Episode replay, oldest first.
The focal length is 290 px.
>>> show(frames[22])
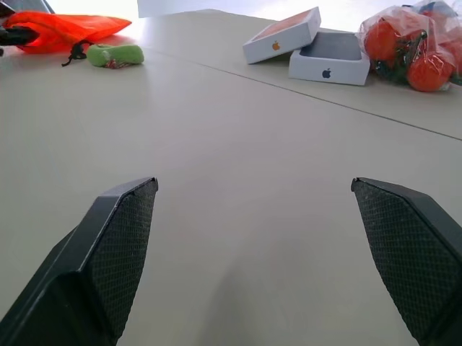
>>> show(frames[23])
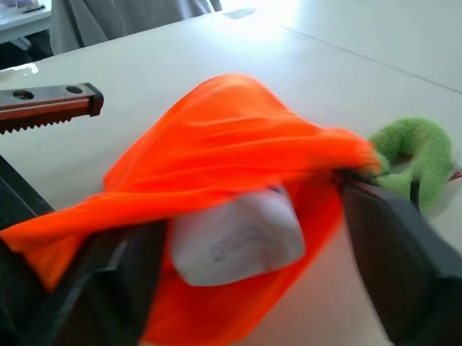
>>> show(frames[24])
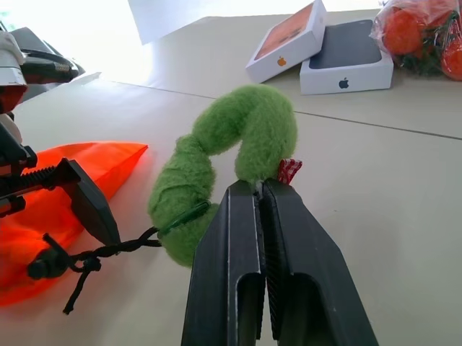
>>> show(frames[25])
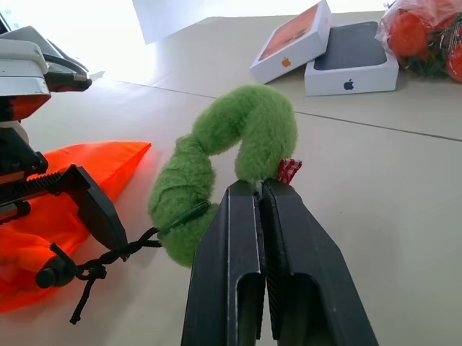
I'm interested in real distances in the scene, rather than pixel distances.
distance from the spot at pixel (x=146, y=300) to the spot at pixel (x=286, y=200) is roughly 13.8 centimetres
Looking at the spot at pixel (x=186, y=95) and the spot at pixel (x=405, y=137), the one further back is the spot at pixel (x=186, y=95).
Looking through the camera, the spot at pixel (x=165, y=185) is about 10.8 centimetres away.
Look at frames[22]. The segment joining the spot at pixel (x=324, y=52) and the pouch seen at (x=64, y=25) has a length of 38.5 centimetres.
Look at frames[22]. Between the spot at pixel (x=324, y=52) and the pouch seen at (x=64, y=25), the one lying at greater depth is the pouch seen at (x=64, y=25).
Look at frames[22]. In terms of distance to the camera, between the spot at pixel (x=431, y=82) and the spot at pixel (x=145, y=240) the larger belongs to the spot at pixel (x=431, y=82).
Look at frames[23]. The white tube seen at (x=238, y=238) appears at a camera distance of 8.1 centimetres.
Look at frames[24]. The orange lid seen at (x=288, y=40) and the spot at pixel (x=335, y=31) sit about 9.7 centimetres from each other.
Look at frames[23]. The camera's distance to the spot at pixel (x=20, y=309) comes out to 6.1 centimetres.
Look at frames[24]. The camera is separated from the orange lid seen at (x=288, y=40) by 34.3 centimetres.
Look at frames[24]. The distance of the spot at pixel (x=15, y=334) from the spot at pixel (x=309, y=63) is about 36.5 centimetres.
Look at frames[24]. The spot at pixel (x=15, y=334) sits 18.0 centimetres from the camera.
